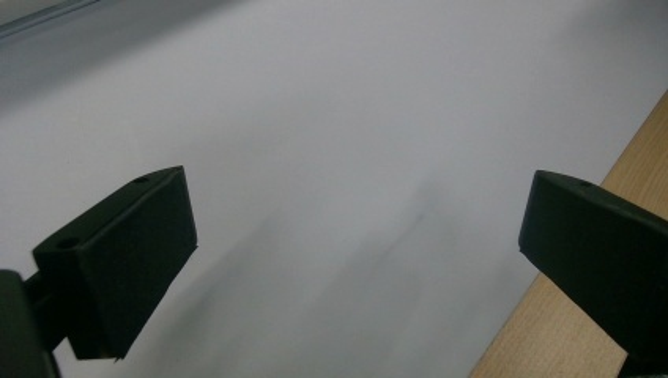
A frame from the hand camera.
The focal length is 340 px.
Operator: Camera distance of the surface at (596, 244)? (in millimetres)
Robot: Close to 66 millimeters.
Operator: Out of the surface at (517, 311) and the surface at (607, 232), which one is the farther away?
Robot: Probably the surface at (517, 311).
Operator: Distance from camera to the surface at (289, 129) minus distance to the surface at (602, 281): what is it? (in millimetres)
Robot: I'd say 82 millimeters.
Operator: Could you estimate how far the surface at (434, 348) is from the camera? (in millimetres)
Robot: The camera is 108 millimeters from the surface at (434, 348).
Operator: Straight-line distance, the surface at (434, 348) to the surface at (607, 232)? (in millimetres)
Robot: It's about 64 millimeters.
Operator: What depth would a depth sensor at the camera report for the surface at (637, 344)? (in millimetres)
Robot: Depth: 58 millimeters.
